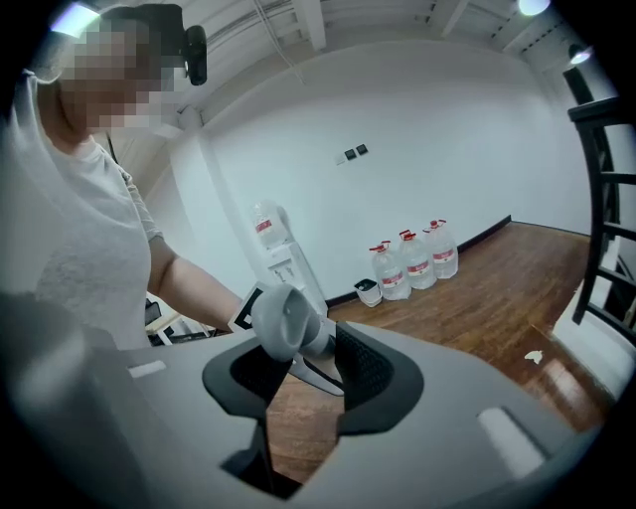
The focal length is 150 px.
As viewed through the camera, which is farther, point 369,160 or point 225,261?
point 225,261

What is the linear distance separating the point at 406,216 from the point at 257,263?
1.579 m

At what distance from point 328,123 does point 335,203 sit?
0.807 m

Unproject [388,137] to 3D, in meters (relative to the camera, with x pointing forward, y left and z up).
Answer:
(1.175, -0.710, 1.052)

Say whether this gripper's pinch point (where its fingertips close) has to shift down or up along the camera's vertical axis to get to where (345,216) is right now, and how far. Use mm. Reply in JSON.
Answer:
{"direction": "up", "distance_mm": 346}

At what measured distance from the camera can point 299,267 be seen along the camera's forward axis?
4.391ft

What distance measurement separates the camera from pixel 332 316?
1440mm

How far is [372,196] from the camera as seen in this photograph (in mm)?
1325

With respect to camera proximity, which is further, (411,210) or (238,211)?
(238,211)

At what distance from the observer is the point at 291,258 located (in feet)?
4.256

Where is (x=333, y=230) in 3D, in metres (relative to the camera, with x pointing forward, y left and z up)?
(1.442, -0.184, 0.164)

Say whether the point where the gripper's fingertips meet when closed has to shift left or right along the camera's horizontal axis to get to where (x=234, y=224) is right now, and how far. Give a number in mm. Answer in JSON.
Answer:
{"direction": "left", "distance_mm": 804}

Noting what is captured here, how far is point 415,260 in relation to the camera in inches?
45.15

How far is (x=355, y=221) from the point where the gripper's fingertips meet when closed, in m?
1.381

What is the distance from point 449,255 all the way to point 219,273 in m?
2.299

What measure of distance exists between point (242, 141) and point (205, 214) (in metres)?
0.885

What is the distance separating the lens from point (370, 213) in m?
1.359

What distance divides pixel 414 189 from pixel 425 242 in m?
0.520

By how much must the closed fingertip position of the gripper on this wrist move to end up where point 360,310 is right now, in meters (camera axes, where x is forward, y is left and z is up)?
(1.231, -0.444, -0.555)

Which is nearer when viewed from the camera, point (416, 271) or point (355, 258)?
point (416, 271)

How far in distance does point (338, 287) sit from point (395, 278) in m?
0.595

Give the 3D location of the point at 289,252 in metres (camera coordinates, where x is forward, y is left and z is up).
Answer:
(1.290, 0.214, -0.043)

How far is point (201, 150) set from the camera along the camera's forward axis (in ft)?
4.021

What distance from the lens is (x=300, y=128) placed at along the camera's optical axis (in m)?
1.269

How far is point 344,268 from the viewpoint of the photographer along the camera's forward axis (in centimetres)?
150.4
